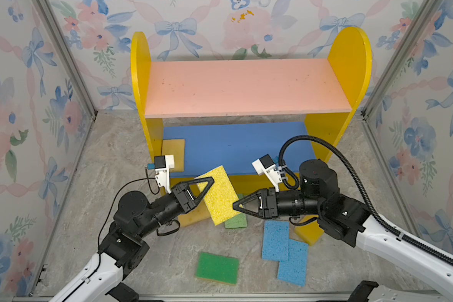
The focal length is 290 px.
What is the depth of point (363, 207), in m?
0.561
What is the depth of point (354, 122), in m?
1.209
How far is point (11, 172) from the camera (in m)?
0.763
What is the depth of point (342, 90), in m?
0.719
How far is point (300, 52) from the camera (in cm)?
105.2
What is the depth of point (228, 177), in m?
0.686
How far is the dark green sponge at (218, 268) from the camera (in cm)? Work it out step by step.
Actual size ≈ 11.9 cm
Endpoints: (197, 263), (238, 272)
Size in the image = sqrt((238 - 197)^2 + (272 - 263)^2) = 42 px
Depth = focal length * actual size / size in the image = 290 * 11.9 / 42 = 82.2 cm
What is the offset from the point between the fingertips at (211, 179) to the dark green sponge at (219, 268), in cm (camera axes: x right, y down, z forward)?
2.3, 27.1, 13.0
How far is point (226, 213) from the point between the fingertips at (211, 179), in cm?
8.8
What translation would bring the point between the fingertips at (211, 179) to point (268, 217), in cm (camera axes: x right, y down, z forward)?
12.3, 7.2, -7.9
